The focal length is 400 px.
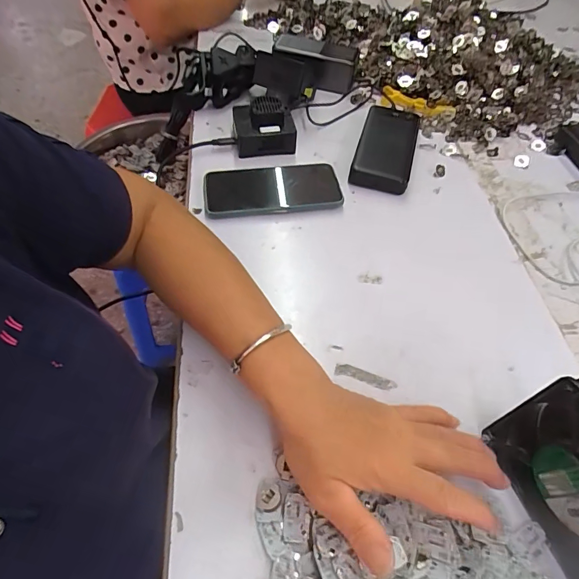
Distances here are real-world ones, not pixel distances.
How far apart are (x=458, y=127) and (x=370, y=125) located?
15.2 cm

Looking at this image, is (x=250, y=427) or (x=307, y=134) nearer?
(x=250, y=427)

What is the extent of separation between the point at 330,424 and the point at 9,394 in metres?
0.187

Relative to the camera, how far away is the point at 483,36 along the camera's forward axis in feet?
2.140

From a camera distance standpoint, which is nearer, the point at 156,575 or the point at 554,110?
the point at 156,575

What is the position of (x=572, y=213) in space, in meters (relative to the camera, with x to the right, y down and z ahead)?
(0.352, -0.095, 0.502)

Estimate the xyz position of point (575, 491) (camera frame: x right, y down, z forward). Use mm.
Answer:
(181, 128, 255)

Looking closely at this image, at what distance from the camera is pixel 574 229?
1.591 feet

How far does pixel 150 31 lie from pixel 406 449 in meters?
0.776

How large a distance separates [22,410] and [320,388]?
0.594 ft

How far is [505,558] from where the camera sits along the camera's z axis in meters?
0.278

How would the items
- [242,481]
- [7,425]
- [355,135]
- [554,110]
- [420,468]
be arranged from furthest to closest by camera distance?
[554,110] > [355,135] > [242,481] > [420,468] > [7,425]

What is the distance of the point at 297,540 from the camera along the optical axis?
0.276 m

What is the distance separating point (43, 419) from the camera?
0.681 feet

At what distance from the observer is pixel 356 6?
78.4cm

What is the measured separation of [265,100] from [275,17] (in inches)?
13.77

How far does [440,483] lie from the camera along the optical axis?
0.261 metres

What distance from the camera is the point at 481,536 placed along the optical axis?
0.285 metres

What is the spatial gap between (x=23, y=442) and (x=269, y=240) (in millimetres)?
302

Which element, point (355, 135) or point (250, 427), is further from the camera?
point (355, 135)

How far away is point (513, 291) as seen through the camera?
430 mm

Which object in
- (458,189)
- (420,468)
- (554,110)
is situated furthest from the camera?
(554,110)

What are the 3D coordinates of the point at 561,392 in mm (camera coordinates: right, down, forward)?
(169, 64, 250)
